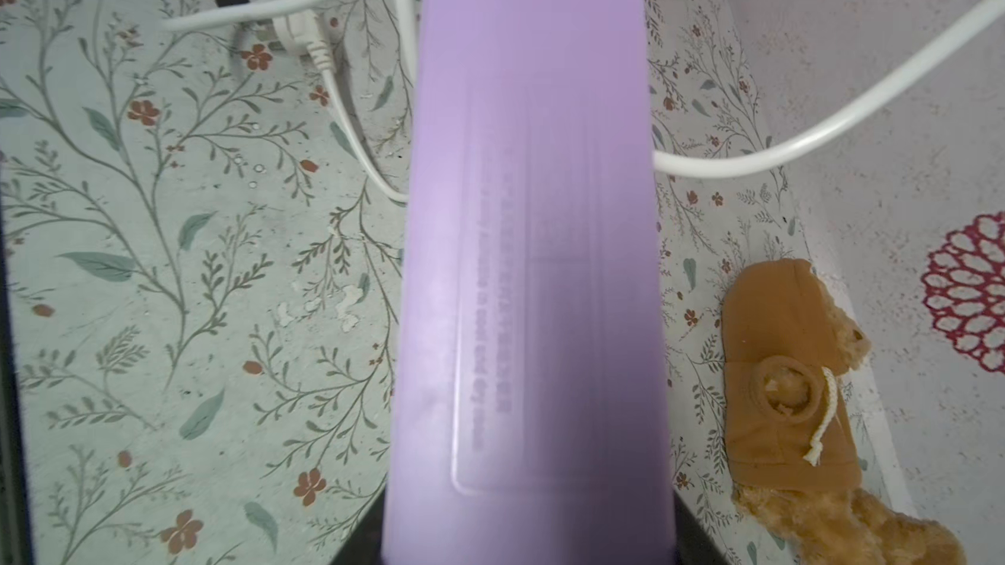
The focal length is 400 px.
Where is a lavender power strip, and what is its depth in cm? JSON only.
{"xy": [530, 535], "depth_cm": 6.6}
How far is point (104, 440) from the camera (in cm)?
21.8
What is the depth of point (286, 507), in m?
0.24
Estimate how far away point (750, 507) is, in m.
0.36
